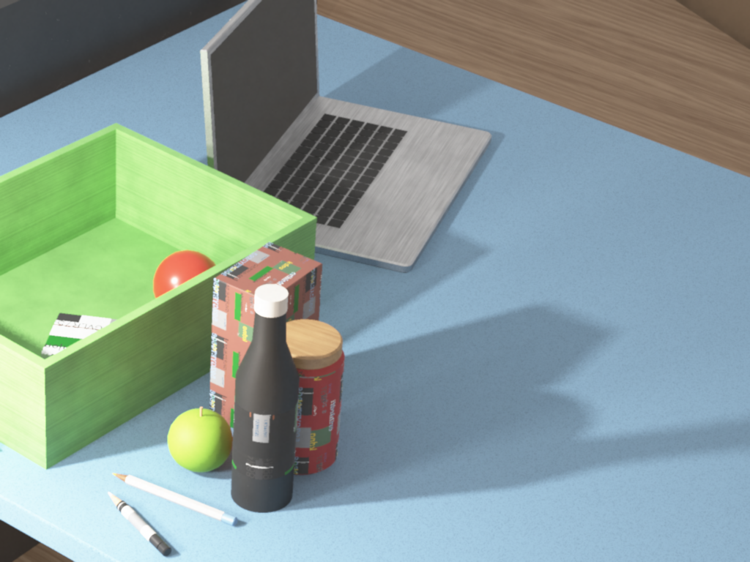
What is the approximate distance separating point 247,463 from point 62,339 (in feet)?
1.001

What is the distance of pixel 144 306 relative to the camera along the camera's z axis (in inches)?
83.32

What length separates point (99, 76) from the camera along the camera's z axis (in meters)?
2.797

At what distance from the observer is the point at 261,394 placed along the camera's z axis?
6.462ft

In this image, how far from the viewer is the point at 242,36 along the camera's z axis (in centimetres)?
246.4

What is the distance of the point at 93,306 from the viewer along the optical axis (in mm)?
2324

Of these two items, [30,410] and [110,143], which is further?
[110,143]

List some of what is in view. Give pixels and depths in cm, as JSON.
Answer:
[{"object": "pencil", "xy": [178, 499], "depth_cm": 204.0}, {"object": "laptop", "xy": [327, 143], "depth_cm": 265.7}]

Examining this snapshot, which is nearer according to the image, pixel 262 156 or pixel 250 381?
pixel 250 381

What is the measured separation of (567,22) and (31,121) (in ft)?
7.709

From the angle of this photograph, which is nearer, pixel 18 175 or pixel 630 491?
pixel 630 491

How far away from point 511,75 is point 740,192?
77.42 inches

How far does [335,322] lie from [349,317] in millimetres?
20

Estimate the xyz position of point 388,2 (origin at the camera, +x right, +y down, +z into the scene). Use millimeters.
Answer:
(31, -634, 4853)

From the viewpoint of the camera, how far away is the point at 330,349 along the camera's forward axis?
203.5cm

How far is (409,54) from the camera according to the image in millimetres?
2916

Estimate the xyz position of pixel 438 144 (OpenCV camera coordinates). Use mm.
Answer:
(79, -171, 2675)

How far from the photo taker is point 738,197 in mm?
2636
